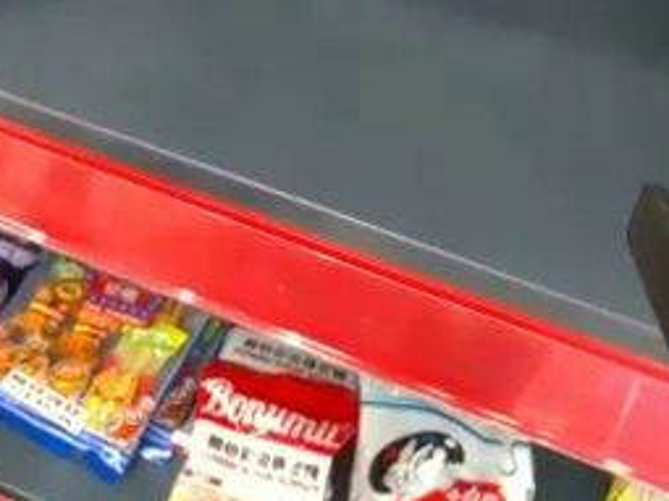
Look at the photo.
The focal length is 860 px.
Operator: Quick sanity check: point x=350, y=142 more than 700 mm out from the camera? Write 1 for yes and 0 for no.
Robot: 0
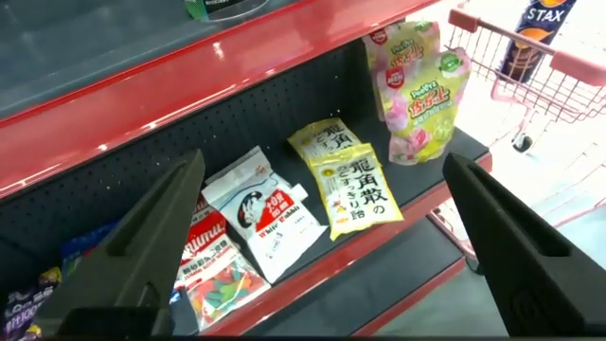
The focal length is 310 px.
Operator: Quick sanity check: point x=240, y=146 more than 2000 mm out from the camera? Write 1 for yes and 0 for no.
Robot: 0
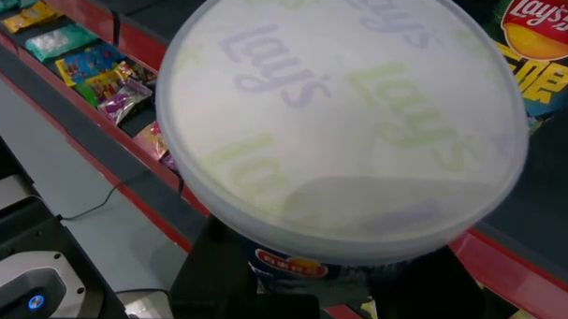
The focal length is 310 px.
Operator: Quick sanity check: point x=85, y=162 more than 2800 mm out from the camera? Write 1 for yes and 0 for no.
Robot: 0
